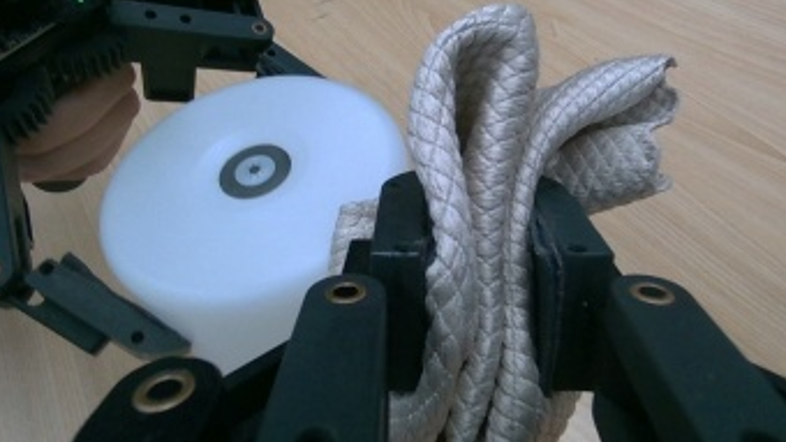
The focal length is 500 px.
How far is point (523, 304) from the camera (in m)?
0.08
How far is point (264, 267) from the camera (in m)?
0.11
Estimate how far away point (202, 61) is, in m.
0.18
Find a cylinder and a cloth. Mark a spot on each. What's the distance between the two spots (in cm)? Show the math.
Cylinder: pixel (223, 216), depth ≈ 12.5 cm
Cloth: pixel (491, 135), depth ≈ 8.6 cm
Offset in the image plane ≈ 6.4 cm
Depth offset = 12.5 − 8.6 = 3.9 cm
Distance = √(offset in the image plane² + depth offset²) = √(6.4² + 3.9²) = 7.5 cm
